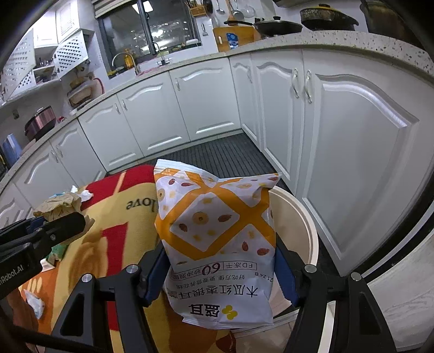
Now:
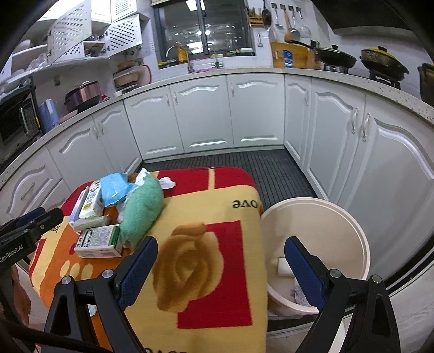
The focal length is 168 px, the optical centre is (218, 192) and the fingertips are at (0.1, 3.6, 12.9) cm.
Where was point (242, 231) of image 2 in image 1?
[127, 233]
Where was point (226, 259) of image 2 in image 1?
[110, 262]
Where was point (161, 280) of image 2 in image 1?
[72, 285]
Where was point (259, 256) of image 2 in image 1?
[139, 256]
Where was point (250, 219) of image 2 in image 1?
[137, 219]
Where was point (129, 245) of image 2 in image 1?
[57, 257]
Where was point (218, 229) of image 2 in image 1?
[110, 233]
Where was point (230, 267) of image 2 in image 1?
[111, 269]
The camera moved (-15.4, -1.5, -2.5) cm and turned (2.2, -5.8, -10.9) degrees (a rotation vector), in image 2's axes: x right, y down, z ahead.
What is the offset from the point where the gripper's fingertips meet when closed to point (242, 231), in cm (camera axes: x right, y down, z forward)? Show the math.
Same point in image 1: (127, 233)
Lens distortion: too large to triangulate
Depth by eye ≈ 24.5 cm
Right of the camera = (x - centre x) · depth / focal length = (242 - 218) · 24.5 / 168 = 3.5 cm
Down from the camera = (y - centre y) · depth / focal length = (231 - 192) · 24.5 / 168 = 5.7 cm
From the fingertips = (right, down, depth) - fingertips = (3.5, 5.7, 24.5) - (0.1, 3.6, 12.9) = (3.4, 2.1, 11.6) cm
Between the fingers? no
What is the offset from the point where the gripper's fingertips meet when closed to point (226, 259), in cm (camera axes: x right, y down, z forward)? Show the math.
Same point in image 1: (110, 262)
Lens distortion: too large to triangulate
Depth by eye ≈ 21.2 cm
Right of the camera ≈ 1.1 cm
Down from the camera ≈ 8.9 cm
From the fingertips = (right, down, depth) - fingertips = (1.1, 8.9, 21.2) - (0.1, 3.6, 12.9) = (1.0, 5.3, 8.3) cm
Between the fingers? no
